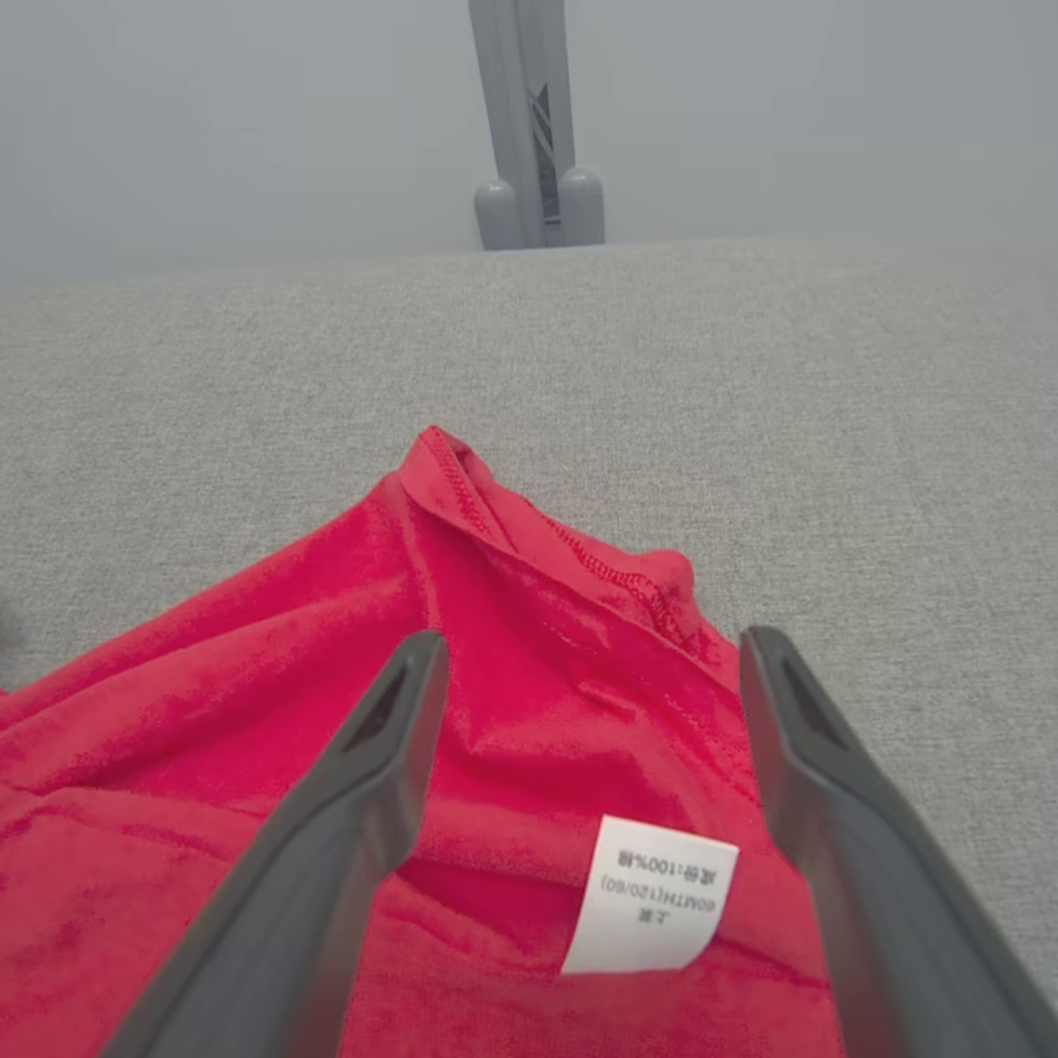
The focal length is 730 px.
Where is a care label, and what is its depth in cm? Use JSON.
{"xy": [651, 892], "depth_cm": 13.5}
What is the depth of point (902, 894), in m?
0.069
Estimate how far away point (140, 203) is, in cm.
63.7
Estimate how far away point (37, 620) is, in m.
0.223
